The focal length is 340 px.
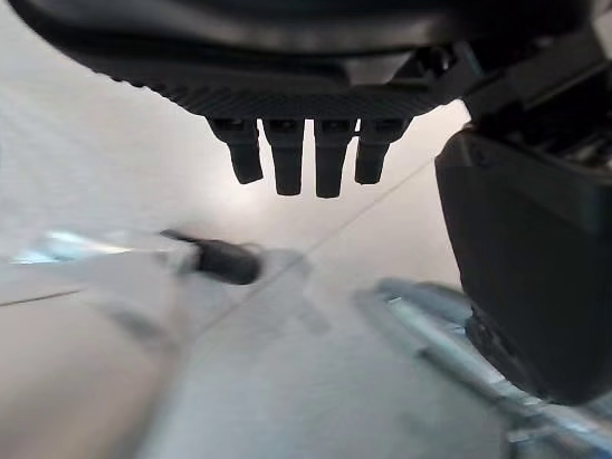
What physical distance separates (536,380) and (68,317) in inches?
6.61

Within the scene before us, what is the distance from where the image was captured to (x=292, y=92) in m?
0.069

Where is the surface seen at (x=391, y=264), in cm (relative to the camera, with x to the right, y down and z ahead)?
(15.4, 6.2, 60.2)

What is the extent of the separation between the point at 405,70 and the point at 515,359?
0.072 meters

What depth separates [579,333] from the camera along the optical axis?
0.060 meters

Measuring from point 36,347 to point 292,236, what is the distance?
1.565 ft

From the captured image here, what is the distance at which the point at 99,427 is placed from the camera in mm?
114

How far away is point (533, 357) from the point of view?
2.93 inches

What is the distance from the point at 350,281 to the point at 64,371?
0.499 meters

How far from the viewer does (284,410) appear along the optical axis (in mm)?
551

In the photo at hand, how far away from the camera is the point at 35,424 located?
0.336ft

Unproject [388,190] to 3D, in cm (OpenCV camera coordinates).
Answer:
(15.1, -7.2, 61.6)

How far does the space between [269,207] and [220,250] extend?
0.378ft

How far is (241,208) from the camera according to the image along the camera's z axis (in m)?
0.616

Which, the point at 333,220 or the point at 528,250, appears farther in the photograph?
the point at 333,220

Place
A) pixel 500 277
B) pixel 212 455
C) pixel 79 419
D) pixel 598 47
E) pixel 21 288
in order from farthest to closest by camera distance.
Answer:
1. pixel 212 455
2. pixel 21 288
3. pixel 79 419
4. pixel 500 277
5. pixel 598 47

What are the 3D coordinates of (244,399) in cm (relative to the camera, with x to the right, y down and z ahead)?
(-9.9, 27.3, 54.9)

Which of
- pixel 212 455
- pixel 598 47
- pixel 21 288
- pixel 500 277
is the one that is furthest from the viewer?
pixel 212 455

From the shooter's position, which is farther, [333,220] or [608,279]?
[333,220]

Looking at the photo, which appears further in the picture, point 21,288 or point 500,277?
point 21,288

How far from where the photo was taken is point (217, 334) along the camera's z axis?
56.2 centimetres

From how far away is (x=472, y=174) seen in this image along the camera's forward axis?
0.063m

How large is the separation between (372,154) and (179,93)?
0.319 ft
